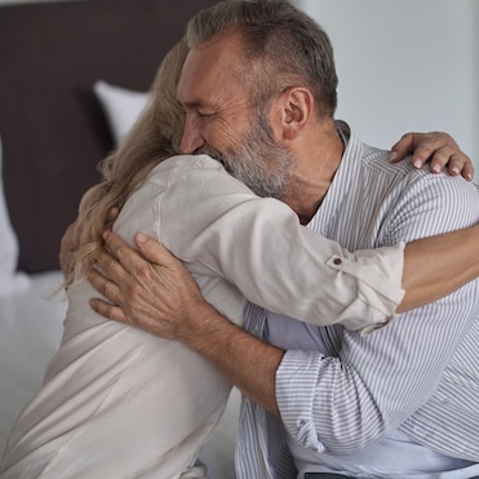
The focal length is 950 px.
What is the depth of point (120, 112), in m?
3.10
